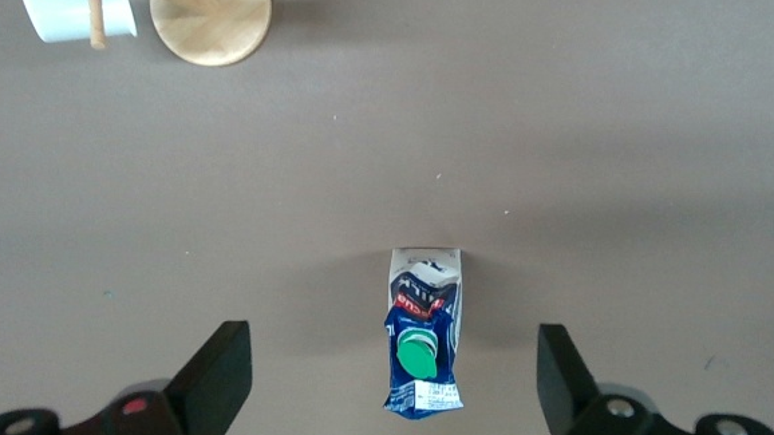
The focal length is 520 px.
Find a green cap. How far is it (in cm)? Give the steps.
Pixel: (417, 343)
Endpoints: (415, 377), (418, 328)
Size in pixels = sqrt((418 - 415)**2 + (377 - 328)**2) = 49 px
True size ~ 3.7 cm
Distance from the camera = focal length * true size / size in pixels = 520 * 3.7 / 49 = 39.3 cm
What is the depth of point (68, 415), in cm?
61.1
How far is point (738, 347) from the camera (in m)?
0.598
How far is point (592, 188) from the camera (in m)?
0.574
